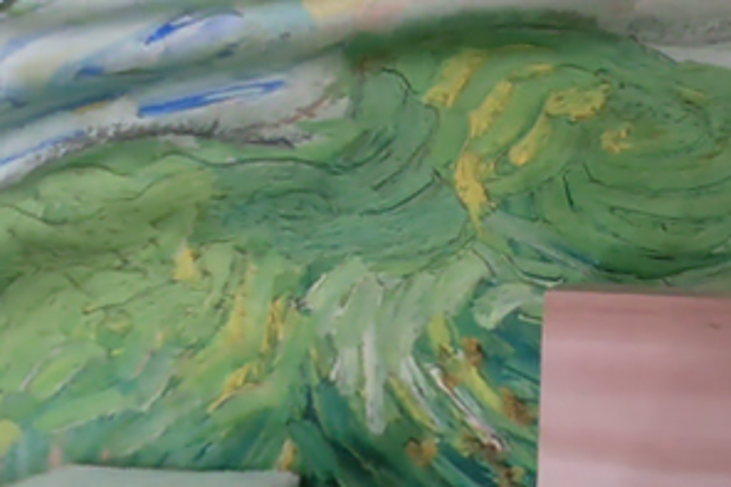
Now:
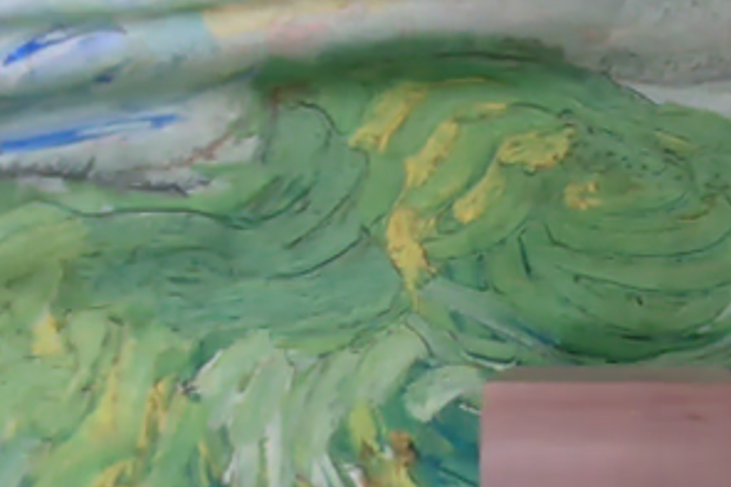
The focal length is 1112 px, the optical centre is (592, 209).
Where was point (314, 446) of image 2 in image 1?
[402, 349]
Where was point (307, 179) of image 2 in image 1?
[389, 131]
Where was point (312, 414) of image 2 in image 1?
[399, 324]
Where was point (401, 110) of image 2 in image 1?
[464, 72]
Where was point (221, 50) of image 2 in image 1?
[317, 28]
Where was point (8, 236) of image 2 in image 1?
[153, 183]
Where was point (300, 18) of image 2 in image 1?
out of view
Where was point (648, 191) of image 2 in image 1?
[671, 136]
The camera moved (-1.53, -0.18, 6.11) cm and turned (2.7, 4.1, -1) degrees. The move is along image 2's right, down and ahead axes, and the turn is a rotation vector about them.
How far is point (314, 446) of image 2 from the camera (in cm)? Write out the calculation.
In image 1: (402, 349)
Lens distortion: small
Corrected for the turn = (402, 349) rotated by (-2.7, -4.1, 1) degrees = (314, 401)
Parallax in y = 401 - 446 = -45 px
Pixels from centre = 401 - 209 = 192 px
Depth = (focal length * move down - pixels from centre * move ahead) / parallax = (1112 * (-0.18) - 192 * 6.11) / (-45) = (-200.16 - 1173.12) / (-45) = -1373.28 / (-45) = 30.5 cm
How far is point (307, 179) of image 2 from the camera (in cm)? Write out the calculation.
In image 1: (389, 131)
Lens distortion: small
Corrected for the turn = (389, 131) rotated by (-2.7, -4.1, 1) degrees = (307, 178)
Parallax in y = 178 - 179 = -1 px, too small to triangulate
Depth: about 31.7 cm
